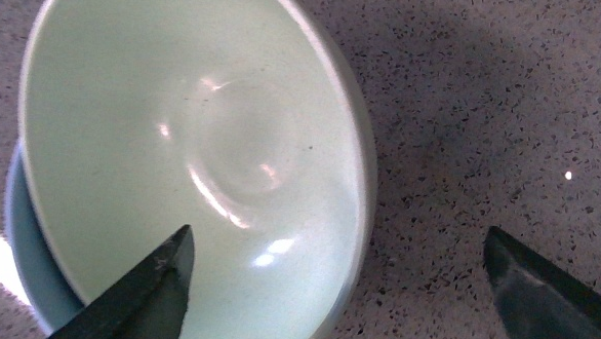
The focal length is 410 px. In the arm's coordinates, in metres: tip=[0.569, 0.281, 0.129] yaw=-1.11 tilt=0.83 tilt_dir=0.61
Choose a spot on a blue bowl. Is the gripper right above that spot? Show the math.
Blue bowl: at (56, 304)
Where the gripper would land: (341, 247)
Gap right in the image ≈ -0.098 m
Gap up in the image ≈ -0.022 m
Image right, in the arm's axes = (cos(yaw), sin(yaw)) = (cos(-1.11), sin(-1.11)) = (0.445, -0.896)
Image up, in the arm's axes = (-sin(yaw), cos(yaw)) = (0.896, 0.445)
Move = gap right · image right + gap up · image up = -0.098 · (0.445, -0.896) + (-0.022) · (0.896, 0.445) = (-0.063, 0.078) m
Goal = tip + move = (0.569, 0.281) + (-0.063, 0.078) = (0.506, 0.359) m
Distance to move = √((-0.063)² + 0.078²) = 0.100 m
Lined up (within 0.02 m)? 0.100 ≥ 0.02, so no
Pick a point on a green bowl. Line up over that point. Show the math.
Green bowl: at (187, 98)
Where the gripper would land: (341, 247)
Gap right in the image ≈ -0.067 m
Gap up in the image ≈ 0.065 m
Image right, in the arm's axes = (cos(yaw), sin(yaw)) = (cos(-1.11), sin(-1.11)) = (0.445, -0.896)
Image up, in the arm's axes = (-sin(yaw), cos(yaw)) = (0.896, 0.445)
Move = gap right · image right + gap up · image up = -0.067 · (0.445, -0.896) + 0.065 · (0.896, 0.445) = (0.028, 0.089) m
Goal = tip + move = (0.569, 0.281) + (0.028, 0.089) = (0.597, 0.370) m
Distance to move = √(0.028² + 0.089²) = 0.093 m
Lined up already (within 0.02 m)? 0.093 ≥ 0.02, so no
